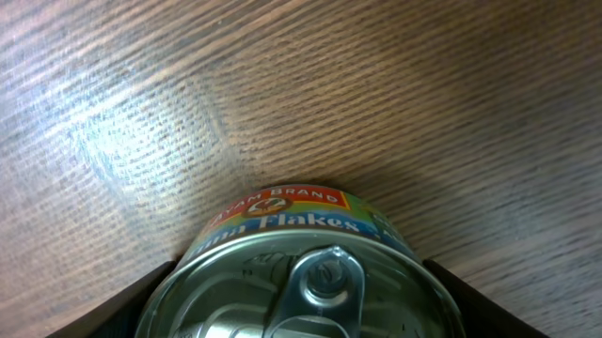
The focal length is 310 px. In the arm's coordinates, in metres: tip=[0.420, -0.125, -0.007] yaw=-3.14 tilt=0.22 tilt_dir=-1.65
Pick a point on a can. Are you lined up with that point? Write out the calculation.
Can: at (299, 268)
Where the gripper would land: (298, 272)
Offset right in the picture ≈ 0.000 m
Offset up in the picture ≈ 0.021 m
Picture right, in the arm's axes = (cos(yaw), sin(yaw)) = (cos(-3.14), sin(-3.14)) = (-1.000, -0.002)
Picture up, in the arm's axes = (-sin(yaw), cos(yaw)) = (0.002, -1.000)
Move = offset right × picture right + offset up × picture up = 0.000 × (-1.000, -0.002) + 0.021 × (0.002, -1.000) = (0.000, -0.021) m
Target = tip + move = (0.420, -0.125) + (0.000, -0.021) = (0.420, -0.146) m
Distance to move = √(0.000² + (-0.021)²) = 0.021 m
Lined up (within 0.02 m)? 0.021 ≥ 0.02, so no
